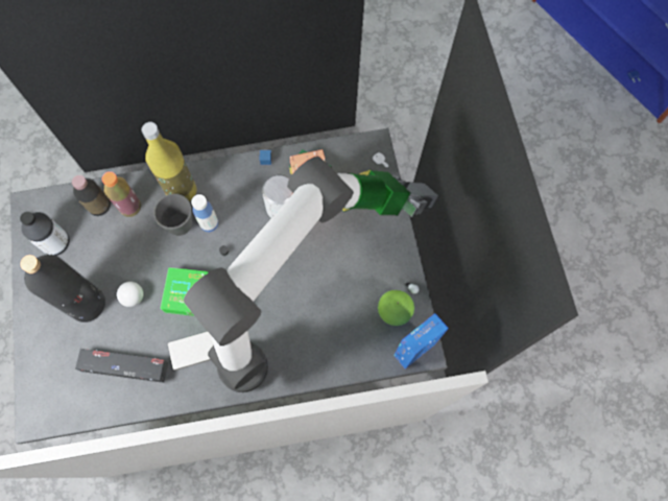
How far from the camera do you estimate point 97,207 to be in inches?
59.53

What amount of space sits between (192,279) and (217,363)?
246mm

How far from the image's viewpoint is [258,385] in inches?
55.36

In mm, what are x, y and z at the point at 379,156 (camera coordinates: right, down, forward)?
(112, -234, 1610)

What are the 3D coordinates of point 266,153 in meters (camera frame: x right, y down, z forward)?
(-0.165, -0.237, 1.584)

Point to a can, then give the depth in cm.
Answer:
(276, 193), 145.8 cm

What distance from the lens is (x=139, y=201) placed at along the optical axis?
155.0cm

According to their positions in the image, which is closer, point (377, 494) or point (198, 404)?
point (198, 404)

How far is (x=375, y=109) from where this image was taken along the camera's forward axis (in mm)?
2353

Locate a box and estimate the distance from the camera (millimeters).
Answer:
(122, 365), 1396 millimeters

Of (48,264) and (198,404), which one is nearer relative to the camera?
(48,264)

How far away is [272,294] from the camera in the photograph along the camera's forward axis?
4.903 feet

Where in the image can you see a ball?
[129,293]

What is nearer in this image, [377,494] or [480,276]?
[480,276]

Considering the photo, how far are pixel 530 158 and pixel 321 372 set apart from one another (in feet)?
4.12

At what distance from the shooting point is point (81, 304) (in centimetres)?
136.7

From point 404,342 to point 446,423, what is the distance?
0.81 meters

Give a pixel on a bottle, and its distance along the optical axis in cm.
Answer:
(168, 164), 138.3 cm

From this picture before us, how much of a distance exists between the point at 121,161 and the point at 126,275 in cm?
85.9

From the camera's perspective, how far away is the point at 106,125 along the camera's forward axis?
2.02m

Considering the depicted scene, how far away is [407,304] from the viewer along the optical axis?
141.9cm
